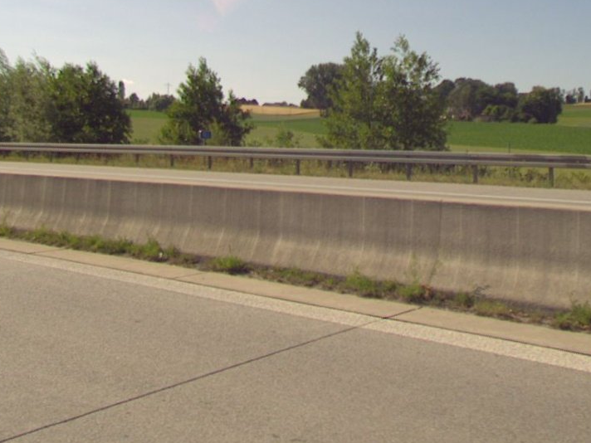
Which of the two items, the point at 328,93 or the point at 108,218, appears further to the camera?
the point at 328,93

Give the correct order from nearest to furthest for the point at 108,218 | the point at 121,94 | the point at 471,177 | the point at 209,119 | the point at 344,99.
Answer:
1. the point at 108,218
2. the point at 471,177
3. the point at 344,99
4. the point at 209,119
5. the point at 121,94

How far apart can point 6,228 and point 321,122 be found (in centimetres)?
1961

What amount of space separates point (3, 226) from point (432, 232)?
22.1 feet

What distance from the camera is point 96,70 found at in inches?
1571

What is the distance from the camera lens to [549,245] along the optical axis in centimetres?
641

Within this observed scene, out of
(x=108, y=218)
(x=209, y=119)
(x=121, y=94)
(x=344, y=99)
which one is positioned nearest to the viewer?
(x=108, y=218)

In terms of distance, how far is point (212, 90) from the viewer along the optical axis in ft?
118

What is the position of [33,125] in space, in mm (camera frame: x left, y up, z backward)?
(13512, 4820, -42443)

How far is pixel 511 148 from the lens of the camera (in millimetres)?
22772

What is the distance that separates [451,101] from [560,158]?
9.07 m

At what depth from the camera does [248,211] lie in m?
8.56

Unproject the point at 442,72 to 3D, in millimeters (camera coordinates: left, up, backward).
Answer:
(-5098, 5031, -28299)

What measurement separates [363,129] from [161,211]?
20.3 metres

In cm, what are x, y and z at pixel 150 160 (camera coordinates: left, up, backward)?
(612, 256, -3506)

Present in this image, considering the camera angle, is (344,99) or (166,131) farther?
(166,131)

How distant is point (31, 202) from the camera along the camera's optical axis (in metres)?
11.3

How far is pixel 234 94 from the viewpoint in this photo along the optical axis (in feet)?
117

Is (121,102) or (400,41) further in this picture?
(121,102)

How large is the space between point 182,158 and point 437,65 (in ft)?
30.5

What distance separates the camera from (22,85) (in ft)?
138

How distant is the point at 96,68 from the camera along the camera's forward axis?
132 ft

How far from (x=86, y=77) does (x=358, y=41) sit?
54.4ft
